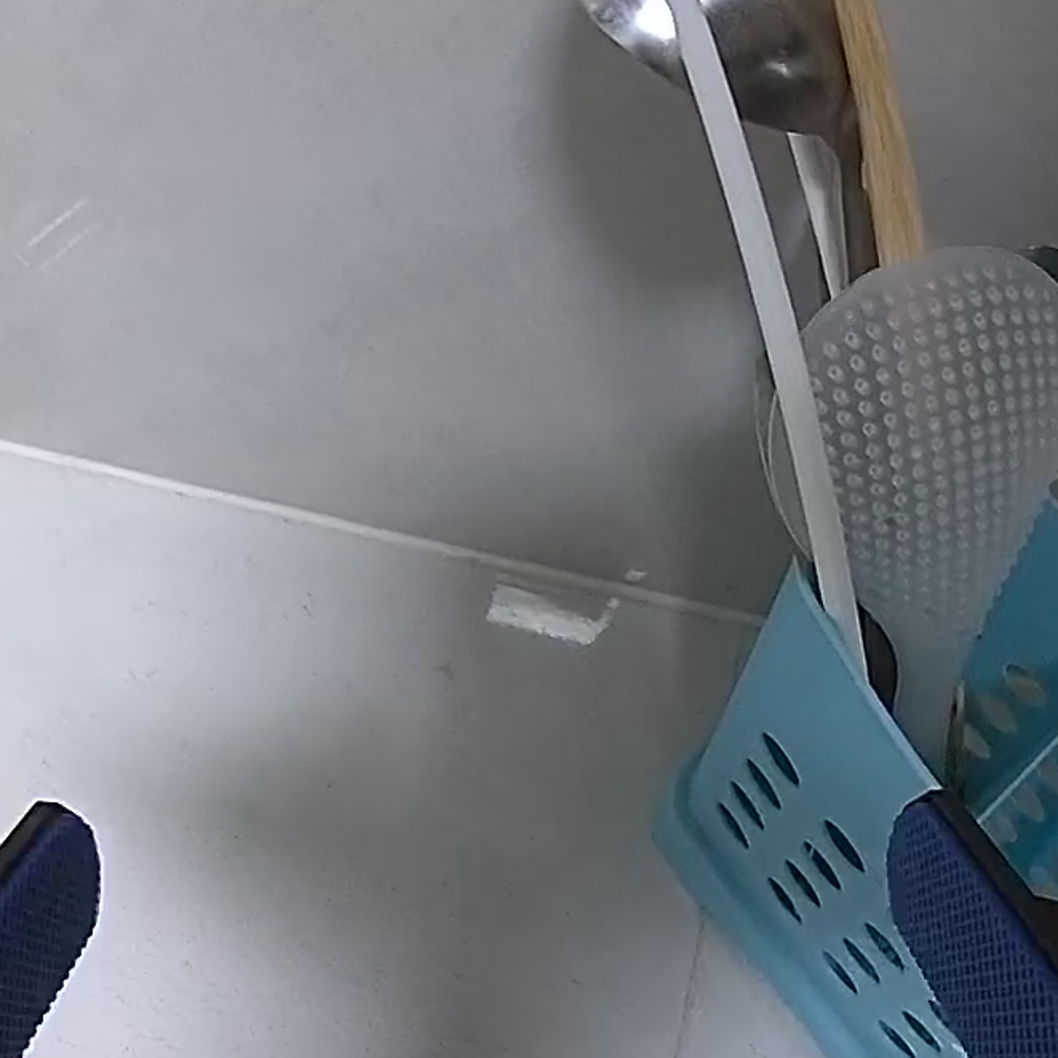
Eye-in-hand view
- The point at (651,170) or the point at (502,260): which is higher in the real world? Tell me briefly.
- It's the point at (651,170).
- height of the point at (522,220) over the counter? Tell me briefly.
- Its height is 14.1 cm.
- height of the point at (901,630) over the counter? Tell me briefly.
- It's 12.4 cm up.
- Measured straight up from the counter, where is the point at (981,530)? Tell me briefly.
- It's 14.9 cm up.
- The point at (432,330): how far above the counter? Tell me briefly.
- Its height is 9.9 cm.
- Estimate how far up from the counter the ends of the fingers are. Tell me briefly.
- The drop is 15.6 cm.
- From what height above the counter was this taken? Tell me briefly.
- The camera is at 28.1 cm.
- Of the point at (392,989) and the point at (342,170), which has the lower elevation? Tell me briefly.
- The point at (392,989) is lower.
